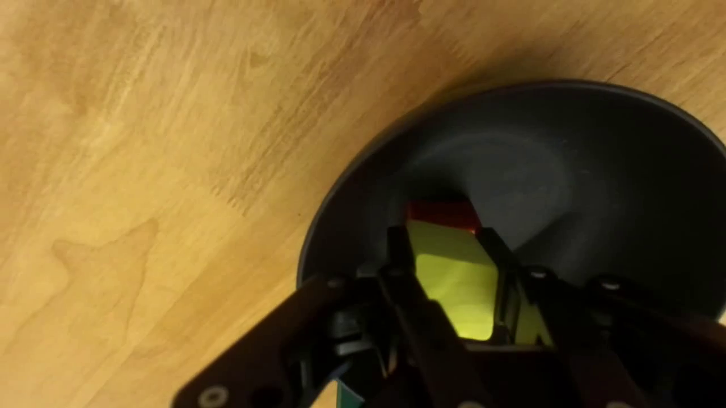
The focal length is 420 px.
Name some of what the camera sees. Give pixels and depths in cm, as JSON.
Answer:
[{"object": "matte black bowl", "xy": [641, 182], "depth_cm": 17.9}, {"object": "yellow cube", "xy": [455, 287], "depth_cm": 14.4}]

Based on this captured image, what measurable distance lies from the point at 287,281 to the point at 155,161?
0.096 metres

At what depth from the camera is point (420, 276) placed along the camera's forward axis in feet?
0.473

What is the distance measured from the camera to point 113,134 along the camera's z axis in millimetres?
198

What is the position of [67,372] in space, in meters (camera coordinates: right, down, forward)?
(-0.199, 0.112, 0.280)

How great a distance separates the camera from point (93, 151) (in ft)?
0.664

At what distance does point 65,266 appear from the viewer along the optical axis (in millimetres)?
237

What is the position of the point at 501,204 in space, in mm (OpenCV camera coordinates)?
(71, -1, 214)

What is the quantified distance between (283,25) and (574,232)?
17.0 cm

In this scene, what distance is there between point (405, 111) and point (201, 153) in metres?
0.101

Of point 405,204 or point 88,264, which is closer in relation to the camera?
point 405,204

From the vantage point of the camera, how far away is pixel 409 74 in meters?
0.186

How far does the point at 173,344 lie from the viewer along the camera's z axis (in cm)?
26.8

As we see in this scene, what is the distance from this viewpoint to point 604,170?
7.45 inches

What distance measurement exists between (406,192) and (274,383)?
0.458 feet

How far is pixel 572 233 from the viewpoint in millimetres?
212
